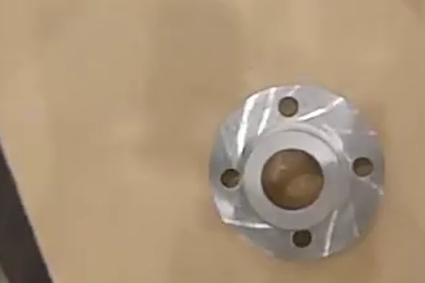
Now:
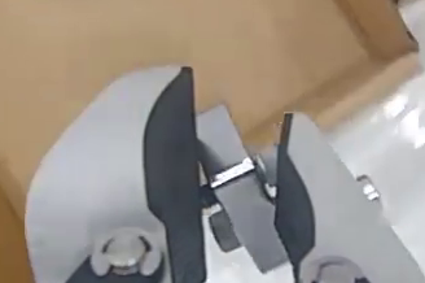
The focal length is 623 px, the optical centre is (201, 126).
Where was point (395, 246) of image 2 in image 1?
moved
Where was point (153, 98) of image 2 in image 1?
moved
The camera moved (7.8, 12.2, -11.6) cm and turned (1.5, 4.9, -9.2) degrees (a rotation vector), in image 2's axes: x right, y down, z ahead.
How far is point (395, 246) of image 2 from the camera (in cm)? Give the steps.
Same point in image 1: it moved, so can't triangulate
Depth by eye ≈ 9.9 cm
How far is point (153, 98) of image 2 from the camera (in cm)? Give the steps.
Same point in image 1: it moved, so can't triangulate
Depth by eye ≈ 11.8 cm
